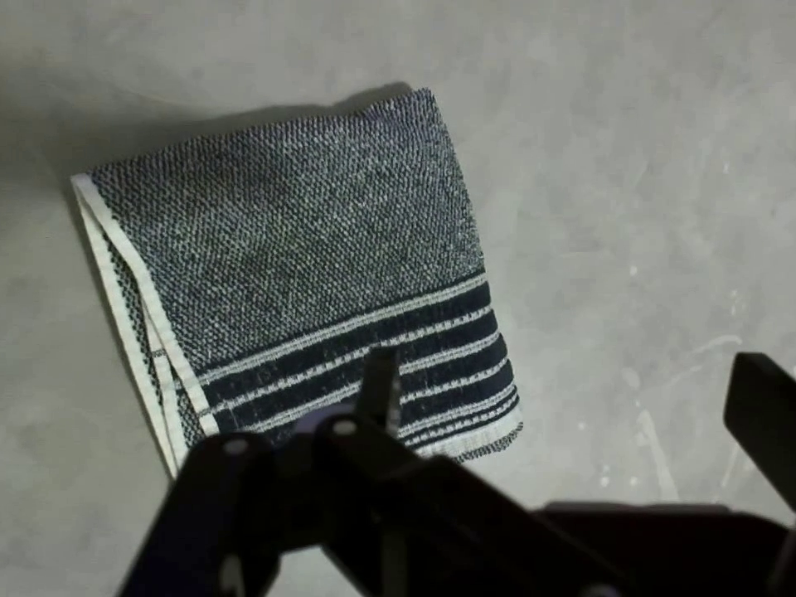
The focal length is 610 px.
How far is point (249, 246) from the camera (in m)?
0.36
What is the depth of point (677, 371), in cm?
51.7
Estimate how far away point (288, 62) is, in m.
0.37
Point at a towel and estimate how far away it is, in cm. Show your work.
Pixel: (285, 237)
Edge pixels: (124, 350), (482, 260)
Apparent size = sqrt((482 - 124)^2 + (350 - 260)^2) = 369 px
Physical size ≈ 22.5 cm
Distance = focal length * physical size / apparent size = 610 * 22.5 / 369 = 37.2 cm
